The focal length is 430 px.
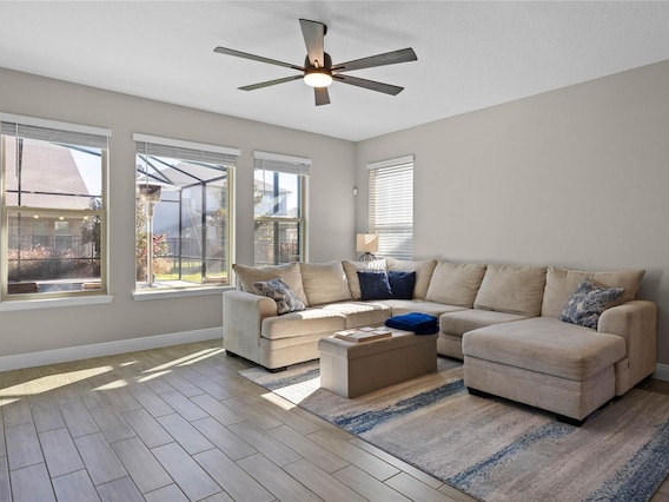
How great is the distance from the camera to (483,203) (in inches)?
201

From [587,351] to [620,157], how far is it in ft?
7.17

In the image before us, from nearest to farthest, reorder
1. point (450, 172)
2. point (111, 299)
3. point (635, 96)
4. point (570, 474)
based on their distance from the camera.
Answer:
point (570, 474) → point (635, 96) → point (111, 299) → point (450, 172)

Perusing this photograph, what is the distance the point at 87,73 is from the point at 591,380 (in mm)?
4932

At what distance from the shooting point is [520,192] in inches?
187

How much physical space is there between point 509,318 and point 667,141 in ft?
6.72

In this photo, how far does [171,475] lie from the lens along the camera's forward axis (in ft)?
7.40

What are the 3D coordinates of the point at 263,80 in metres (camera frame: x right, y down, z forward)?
(-0.70, -1.68, 4.29)

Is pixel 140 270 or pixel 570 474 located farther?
pixel 140 270

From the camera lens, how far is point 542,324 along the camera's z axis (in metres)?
3.53

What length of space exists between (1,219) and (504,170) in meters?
5.11

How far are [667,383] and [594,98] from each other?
106 inches

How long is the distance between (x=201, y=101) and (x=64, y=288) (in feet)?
8.04

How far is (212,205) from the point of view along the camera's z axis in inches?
218

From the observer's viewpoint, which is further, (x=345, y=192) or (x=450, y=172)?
(x=345, y=192)

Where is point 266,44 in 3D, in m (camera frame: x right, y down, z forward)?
(-0.54, -1.66, 3.50)

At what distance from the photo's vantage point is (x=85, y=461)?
2418 mm

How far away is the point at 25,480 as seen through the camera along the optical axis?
88.4 inches

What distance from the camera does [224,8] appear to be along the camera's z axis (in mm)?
2964

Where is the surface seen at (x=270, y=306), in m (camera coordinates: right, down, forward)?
(-0.61, 0.53, 4.14)

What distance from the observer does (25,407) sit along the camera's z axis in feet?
10.5

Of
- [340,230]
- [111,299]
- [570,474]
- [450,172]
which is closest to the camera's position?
[570,474]

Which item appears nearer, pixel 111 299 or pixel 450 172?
pixel 111 299
